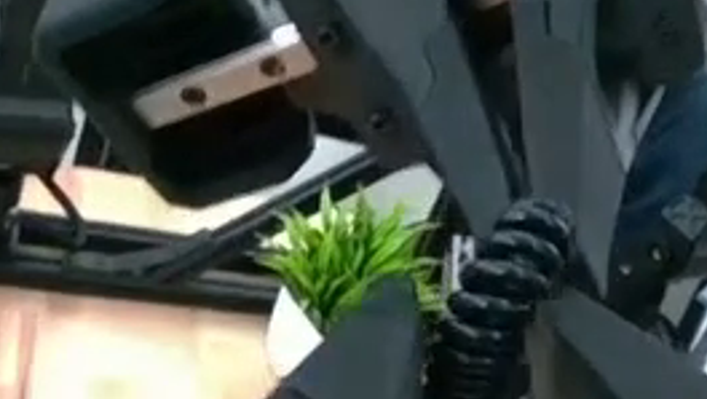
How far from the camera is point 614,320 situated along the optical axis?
92 mm

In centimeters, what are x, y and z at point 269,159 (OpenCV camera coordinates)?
(-2.0, -1.0, 20.8)

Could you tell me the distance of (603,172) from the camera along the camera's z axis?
134mm

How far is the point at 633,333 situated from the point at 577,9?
67 millimetres

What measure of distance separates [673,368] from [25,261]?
632mm

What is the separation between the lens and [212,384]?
63.4 centimetres

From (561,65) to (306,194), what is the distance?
531 mm

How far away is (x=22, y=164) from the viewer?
0.593m

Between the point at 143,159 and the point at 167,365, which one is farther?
the point at 167,365

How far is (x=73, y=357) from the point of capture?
2.003 feet

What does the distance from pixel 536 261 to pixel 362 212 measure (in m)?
0.523

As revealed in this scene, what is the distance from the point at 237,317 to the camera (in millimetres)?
709

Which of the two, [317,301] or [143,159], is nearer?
[143,159]

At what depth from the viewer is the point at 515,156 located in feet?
0.455

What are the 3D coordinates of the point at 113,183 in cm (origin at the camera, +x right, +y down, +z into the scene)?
(-21.4, -1.5, 79.7)

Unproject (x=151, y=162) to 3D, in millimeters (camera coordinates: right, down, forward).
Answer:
(-45, -9, 200)

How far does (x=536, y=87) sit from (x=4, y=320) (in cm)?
56.2

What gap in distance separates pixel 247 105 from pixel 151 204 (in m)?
0.608

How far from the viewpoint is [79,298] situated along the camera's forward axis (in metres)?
0.662

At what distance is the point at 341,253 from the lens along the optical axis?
0.612 meters
